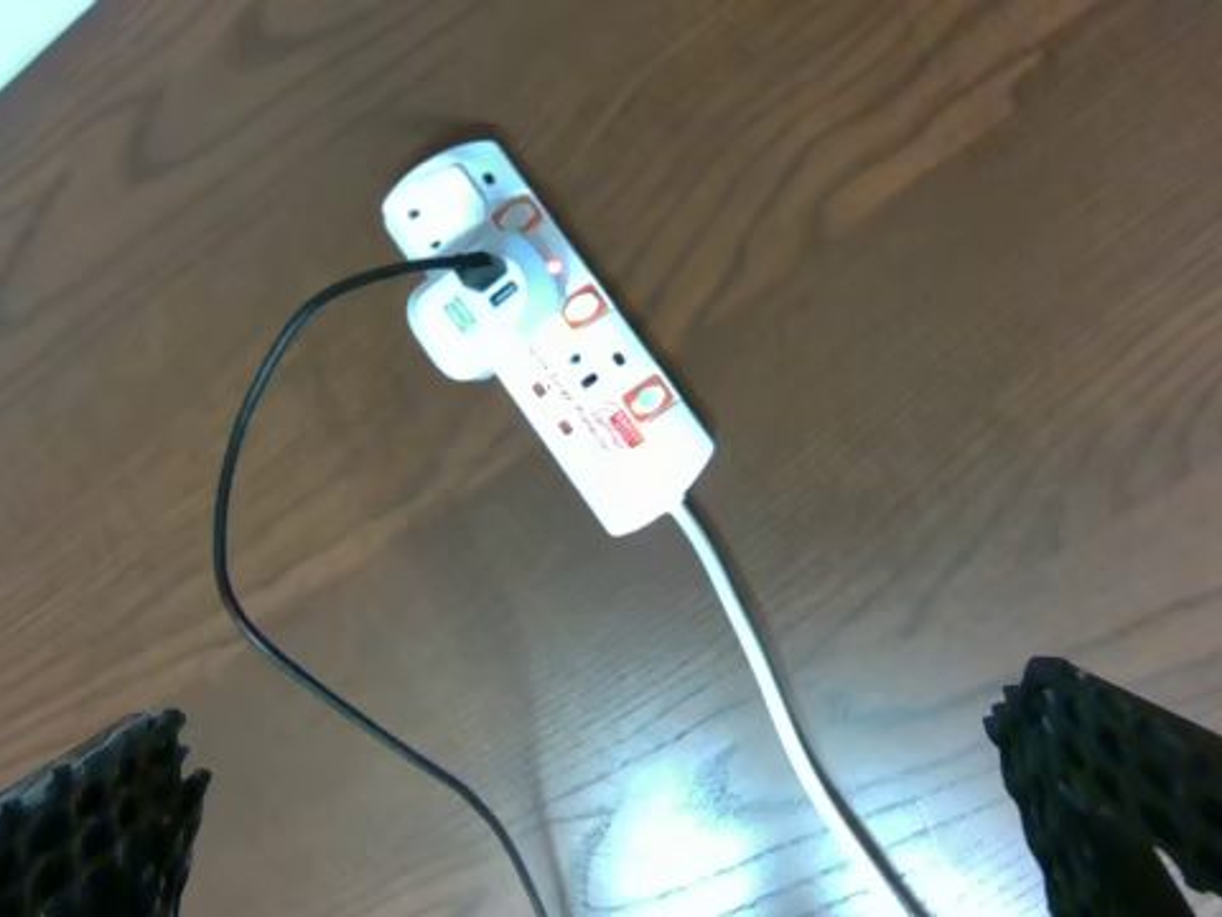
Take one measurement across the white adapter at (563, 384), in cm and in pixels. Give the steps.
Actual span ≈ 20.7 cm
Edges: (408, 173), (659, 516)
Apparent span = √((659 − 408)² + (516 − 173)²) = 425 px
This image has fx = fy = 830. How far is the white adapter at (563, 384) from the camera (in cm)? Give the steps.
Distance = focal length × actual span ÷ apparent span = 830 × 20.7 ÷ 425 = 40.4 cm
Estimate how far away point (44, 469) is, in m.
0.48
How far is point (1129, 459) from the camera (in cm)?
37.2
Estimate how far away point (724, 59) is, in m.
0.40
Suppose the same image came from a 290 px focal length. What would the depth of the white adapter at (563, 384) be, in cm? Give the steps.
Distance = focal length × actual span ÷ apparent span = 290 × 20.7 ÷ 425 = 14.1 cm
